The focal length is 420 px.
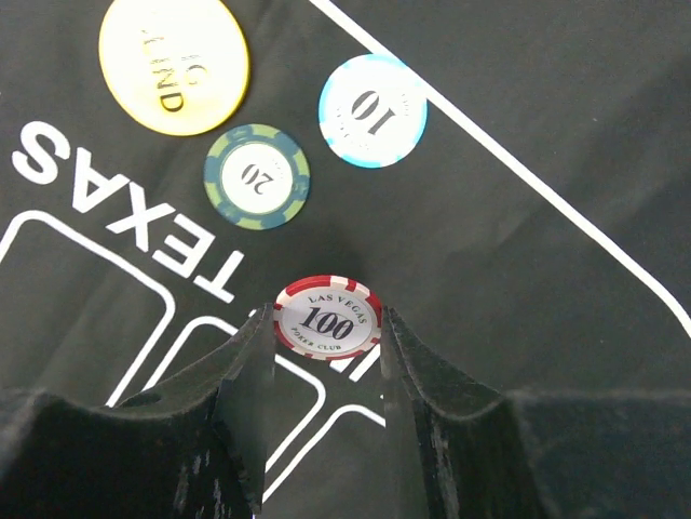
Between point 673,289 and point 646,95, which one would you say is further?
point 673,289

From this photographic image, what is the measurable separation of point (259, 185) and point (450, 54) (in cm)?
8.6

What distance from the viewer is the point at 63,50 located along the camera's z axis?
0.147 m

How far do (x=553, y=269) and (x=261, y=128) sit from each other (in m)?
0.134

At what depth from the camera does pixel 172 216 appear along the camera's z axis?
0.549ft

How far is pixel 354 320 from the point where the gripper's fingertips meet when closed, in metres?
0.008

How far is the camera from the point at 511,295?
184 millimetres

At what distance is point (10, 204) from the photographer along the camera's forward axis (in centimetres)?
16.4

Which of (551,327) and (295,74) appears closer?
(295,74)

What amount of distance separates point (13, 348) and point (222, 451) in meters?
0.167

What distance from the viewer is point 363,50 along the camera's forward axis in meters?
0.151

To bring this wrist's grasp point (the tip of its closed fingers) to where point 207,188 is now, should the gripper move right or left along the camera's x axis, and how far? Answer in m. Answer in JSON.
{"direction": "left", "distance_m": 0.049}

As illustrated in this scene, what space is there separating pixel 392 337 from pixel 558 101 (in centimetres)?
11.6

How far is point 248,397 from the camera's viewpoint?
0.089 meters

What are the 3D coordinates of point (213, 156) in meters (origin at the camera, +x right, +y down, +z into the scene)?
(-0.051, -0.040, 0.159)

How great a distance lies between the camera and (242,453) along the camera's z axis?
0.084 metres

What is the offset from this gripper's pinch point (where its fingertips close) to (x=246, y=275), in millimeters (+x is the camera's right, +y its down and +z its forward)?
(-37, -14, 27)

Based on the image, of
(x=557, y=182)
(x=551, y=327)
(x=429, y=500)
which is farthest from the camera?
(x=551, y=327)

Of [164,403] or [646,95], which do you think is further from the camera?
[646,95]

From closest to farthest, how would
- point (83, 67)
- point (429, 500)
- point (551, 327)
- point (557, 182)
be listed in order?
point (429, 500), point (83, 67), point (557, 182), point (551, 327)

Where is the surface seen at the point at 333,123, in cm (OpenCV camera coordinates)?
(-0.6, -5.2, 15.8)

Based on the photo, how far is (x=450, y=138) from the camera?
0.533 feet

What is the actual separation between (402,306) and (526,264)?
0.056m

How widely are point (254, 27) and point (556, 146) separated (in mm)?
122

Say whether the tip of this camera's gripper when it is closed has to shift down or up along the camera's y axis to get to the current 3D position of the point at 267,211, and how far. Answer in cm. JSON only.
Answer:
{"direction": "up", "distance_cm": 4.0}

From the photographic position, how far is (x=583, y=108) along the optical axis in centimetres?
16.1

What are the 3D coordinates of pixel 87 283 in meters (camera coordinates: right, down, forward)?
(-0.109, 0.009, 0.175)
